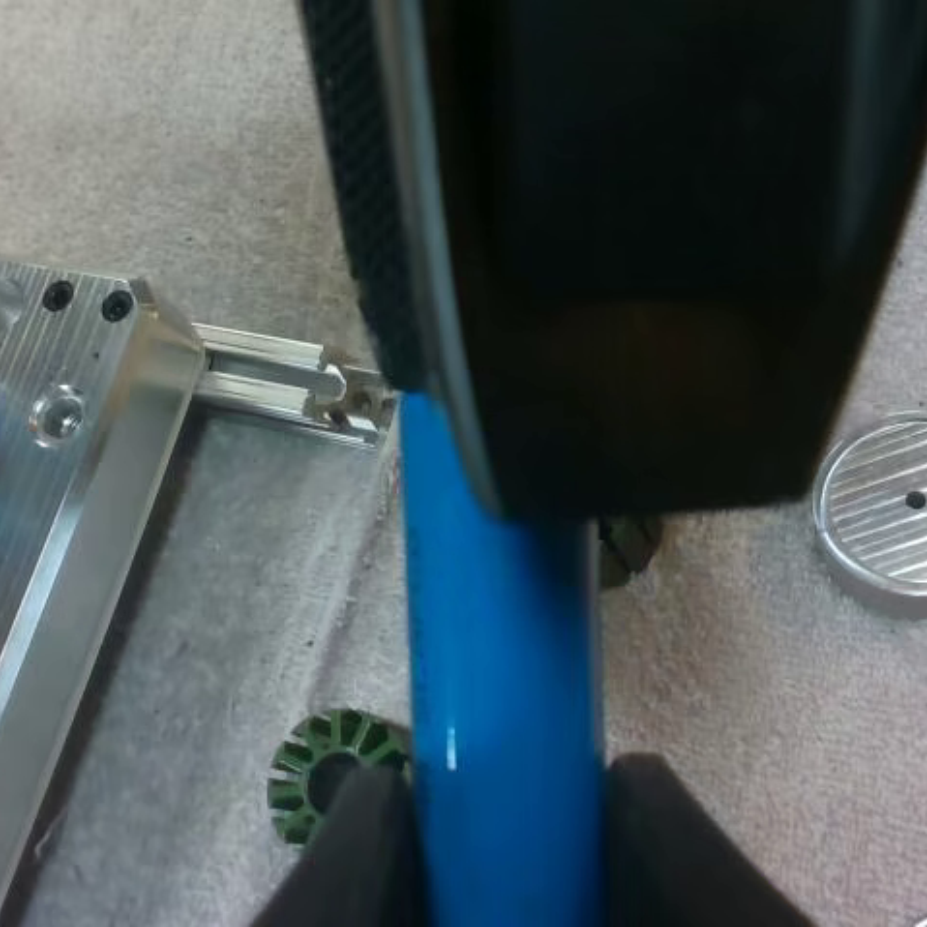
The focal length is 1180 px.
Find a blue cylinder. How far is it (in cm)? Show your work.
Location: (506, 655)
Endpoints: (410, 664), (598, 657)
Size in pixels = √((598 - 410)² + (664 - 657)²) = 188 px
True size ≈ 1.5 cm
Distance = focal length · true size / size in pixels = 1180 · 1.5 / 188 = 9.4 cm
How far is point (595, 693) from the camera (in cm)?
9.3
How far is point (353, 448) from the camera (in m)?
0.373
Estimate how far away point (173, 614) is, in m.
0.373
